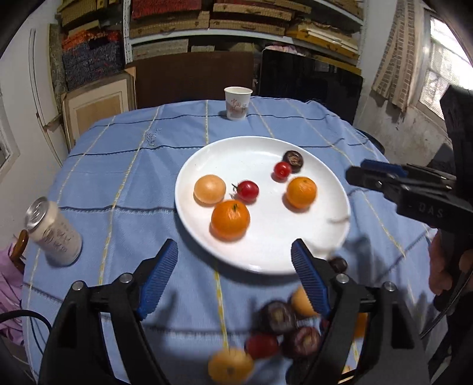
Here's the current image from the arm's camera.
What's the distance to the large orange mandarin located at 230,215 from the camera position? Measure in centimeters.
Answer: 20
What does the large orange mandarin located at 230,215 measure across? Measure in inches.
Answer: 2
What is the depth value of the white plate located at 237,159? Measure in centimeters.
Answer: 32
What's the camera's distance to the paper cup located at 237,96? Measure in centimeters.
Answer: 41
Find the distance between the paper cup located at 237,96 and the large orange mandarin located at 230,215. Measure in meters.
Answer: 0.34
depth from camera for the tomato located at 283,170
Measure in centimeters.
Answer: 28
